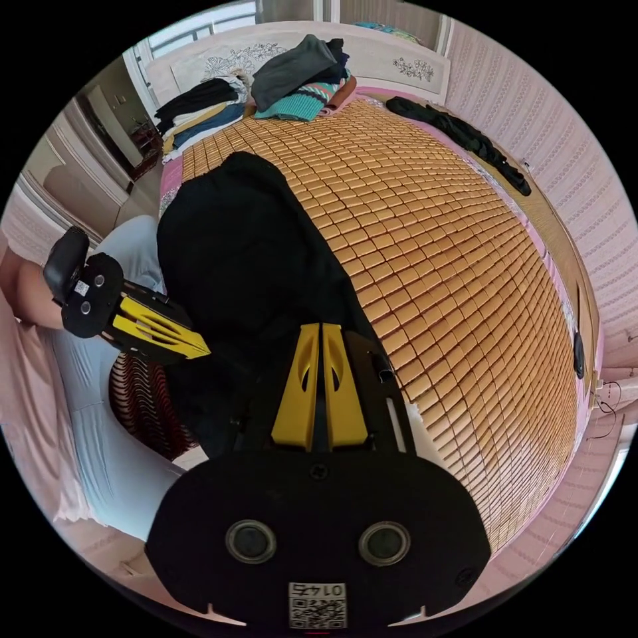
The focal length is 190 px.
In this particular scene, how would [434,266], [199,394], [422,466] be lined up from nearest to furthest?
[422,466], [199,394], [434,266]

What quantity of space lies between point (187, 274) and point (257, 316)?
148mm

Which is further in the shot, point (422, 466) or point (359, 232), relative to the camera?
point (359, 232)

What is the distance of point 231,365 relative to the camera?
23.5 cm

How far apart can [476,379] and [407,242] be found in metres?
0.28

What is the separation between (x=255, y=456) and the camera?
0.05m

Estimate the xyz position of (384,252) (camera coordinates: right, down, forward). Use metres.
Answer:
(0.111, -0.129, 0.299)

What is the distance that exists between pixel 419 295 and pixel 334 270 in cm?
15.1

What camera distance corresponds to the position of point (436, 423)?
236 mm

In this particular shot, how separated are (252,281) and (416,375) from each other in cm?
27.9

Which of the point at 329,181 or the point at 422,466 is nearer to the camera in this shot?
the point at 422,466

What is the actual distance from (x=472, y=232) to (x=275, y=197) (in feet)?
1.42

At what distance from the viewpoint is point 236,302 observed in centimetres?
24.9

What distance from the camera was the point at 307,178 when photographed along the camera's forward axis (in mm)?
330

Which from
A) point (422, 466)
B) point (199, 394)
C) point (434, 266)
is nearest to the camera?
point (422, 466)

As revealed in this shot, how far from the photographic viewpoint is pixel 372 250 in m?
0.30

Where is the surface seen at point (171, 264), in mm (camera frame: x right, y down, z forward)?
(-258, -106, 251)

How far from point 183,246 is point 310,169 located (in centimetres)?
32.0

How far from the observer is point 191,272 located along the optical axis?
0.25m

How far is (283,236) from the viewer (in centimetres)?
25.7

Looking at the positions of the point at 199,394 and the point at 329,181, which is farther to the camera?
the point at 329,181

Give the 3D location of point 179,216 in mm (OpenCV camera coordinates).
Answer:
(-268, -207, 255)

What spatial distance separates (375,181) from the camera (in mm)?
335
